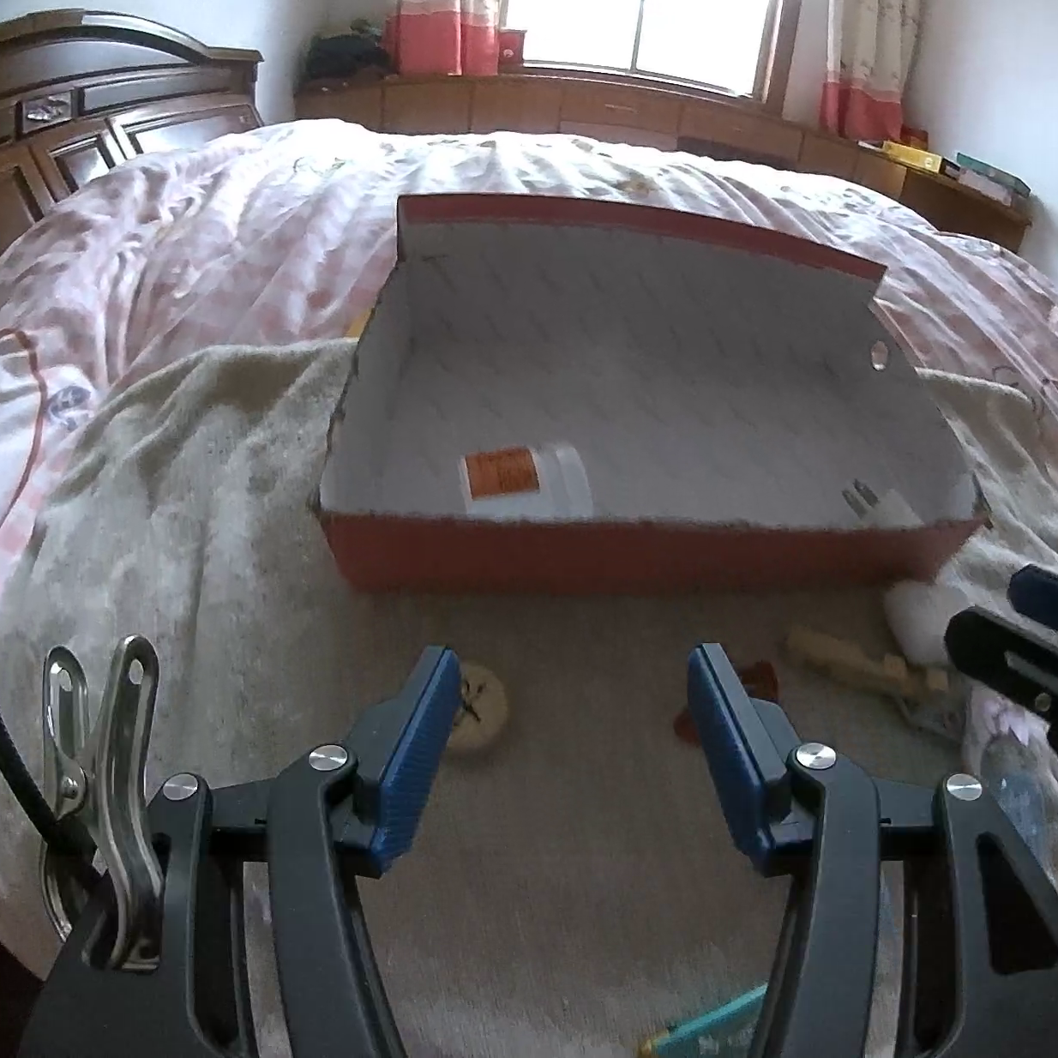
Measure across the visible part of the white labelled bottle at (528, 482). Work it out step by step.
Real span ~ 4.3 cm
Edges: (462, 486), (588, 479)
Apparent span = sqrt((588 - 462)**2 + (486 - 479)**2) = 126 px
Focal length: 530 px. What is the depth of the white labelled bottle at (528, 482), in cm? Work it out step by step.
Depth = focal length * real span / apparent span = 530 * 4.3 / 126 = 18.1 cm
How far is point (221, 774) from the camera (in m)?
0.132
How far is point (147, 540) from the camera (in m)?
0.178
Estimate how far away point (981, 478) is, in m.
0.280
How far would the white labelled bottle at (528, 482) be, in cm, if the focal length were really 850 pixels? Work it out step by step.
Depth = focal length * real span / apparent span = 850 * 4.3 / 126 = 29.0 cm
